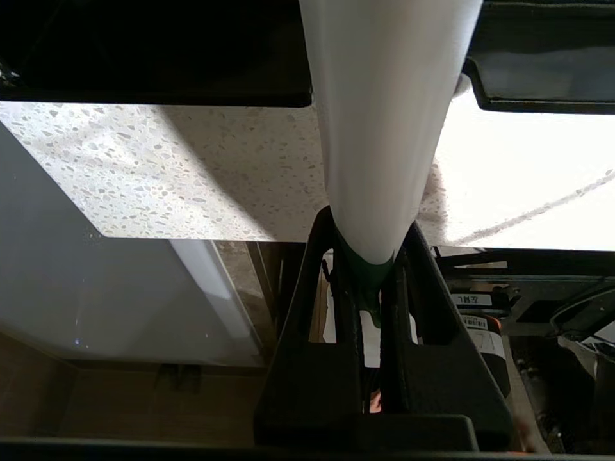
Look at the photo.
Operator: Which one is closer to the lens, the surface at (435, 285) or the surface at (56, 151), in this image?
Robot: surface at (435, 285)
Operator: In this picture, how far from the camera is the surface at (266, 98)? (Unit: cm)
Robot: 11.1
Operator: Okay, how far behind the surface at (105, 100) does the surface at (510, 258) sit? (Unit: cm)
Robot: 23.3
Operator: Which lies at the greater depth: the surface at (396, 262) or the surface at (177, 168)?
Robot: surface at (177, 168)
